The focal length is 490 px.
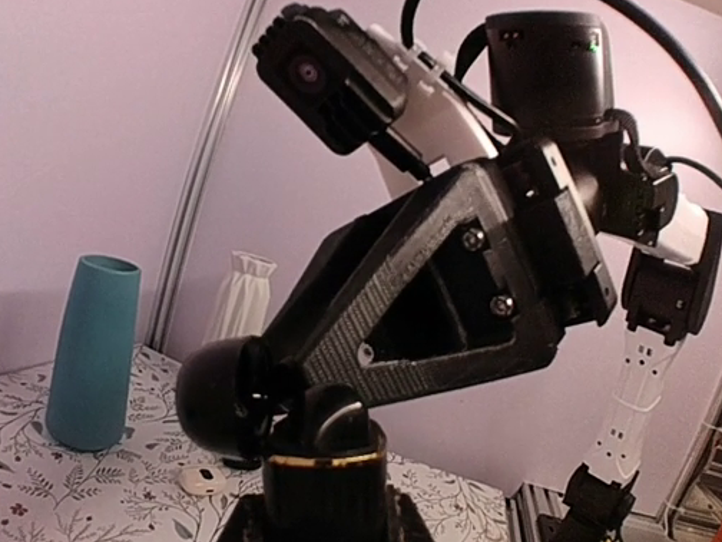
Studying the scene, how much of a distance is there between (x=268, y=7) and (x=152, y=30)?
0.297 meters

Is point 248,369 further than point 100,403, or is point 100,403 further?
point 100,403

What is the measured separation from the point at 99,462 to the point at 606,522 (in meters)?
0.599

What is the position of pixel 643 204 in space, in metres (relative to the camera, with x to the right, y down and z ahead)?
(0.152, -0.035, 0.231)

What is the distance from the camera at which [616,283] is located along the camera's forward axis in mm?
710

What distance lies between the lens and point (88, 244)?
0.654 metres

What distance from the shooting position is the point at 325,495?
0.072 m

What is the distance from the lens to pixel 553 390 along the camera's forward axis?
2.477ft

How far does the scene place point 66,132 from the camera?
544mm

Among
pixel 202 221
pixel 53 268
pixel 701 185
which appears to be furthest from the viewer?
pixel 202 221

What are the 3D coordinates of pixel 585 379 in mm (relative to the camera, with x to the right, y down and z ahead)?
(374, 178, 744)

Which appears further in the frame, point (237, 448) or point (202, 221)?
point (202, 221)

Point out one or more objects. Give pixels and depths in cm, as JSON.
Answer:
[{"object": "teal vase", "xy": [92, 353], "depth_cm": 45.2}, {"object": "hinged lid", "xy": [218, 396], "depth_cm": 7.9}, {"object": "black charging case", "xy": [325, 525], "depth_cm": 7.2}]

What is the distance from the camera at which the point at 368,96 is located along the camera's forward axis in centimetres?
15.7

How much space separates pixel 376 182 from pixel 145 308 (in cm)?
48.2

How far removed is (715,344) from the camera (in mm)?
686

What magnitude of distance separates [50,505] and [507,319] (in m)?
0.448

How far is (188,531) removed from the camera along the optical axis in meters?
0.413
